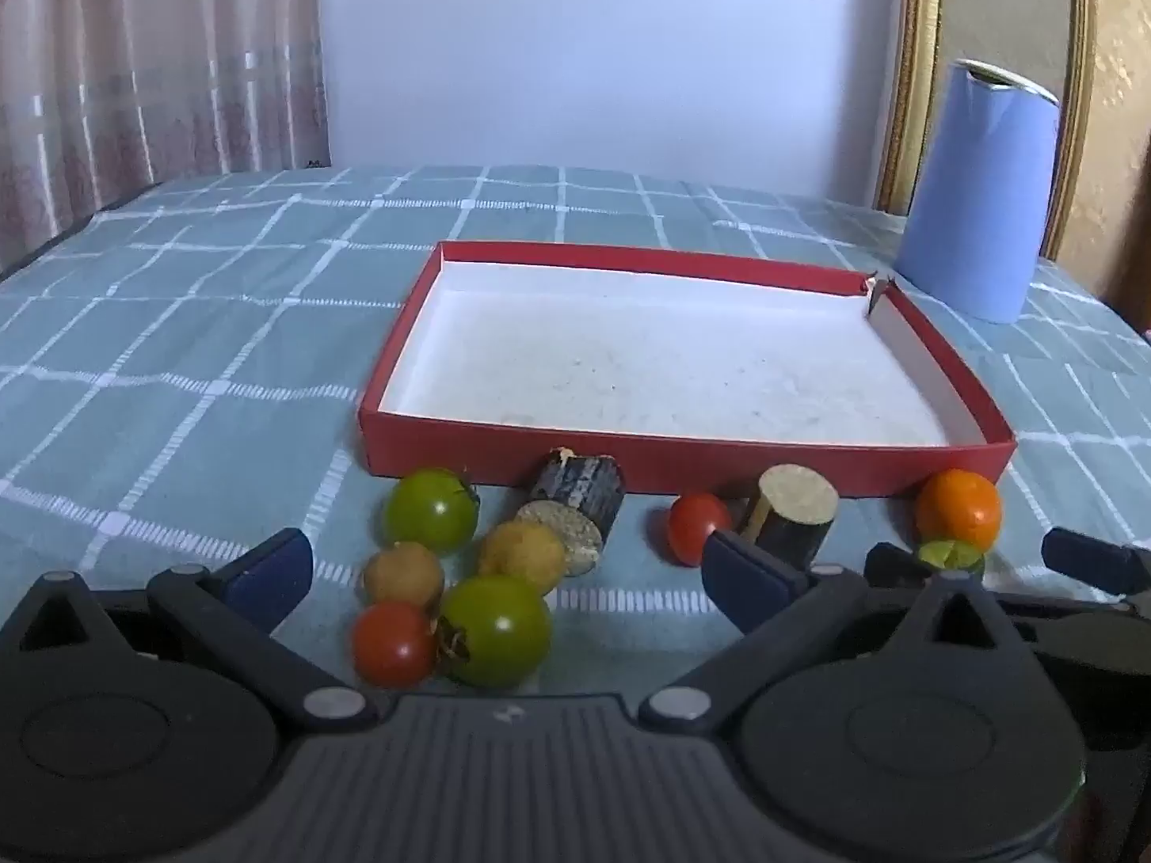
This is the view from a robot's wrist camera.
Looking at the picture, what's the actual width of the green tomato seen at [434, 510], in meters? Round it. Approximately 0.03 meters.
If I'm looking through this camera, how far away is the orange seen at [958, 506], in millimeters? Approximately 190 millimeters.
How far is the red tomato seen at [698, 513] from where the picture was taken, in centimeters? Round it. Approximately 20 centimeters.
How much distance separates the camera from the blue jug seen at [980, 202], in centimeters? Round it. Approximately 37 centimeters.
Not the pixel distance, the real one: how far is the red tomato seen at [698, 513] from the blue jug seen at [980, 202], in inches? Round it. Approximately 17 inches.
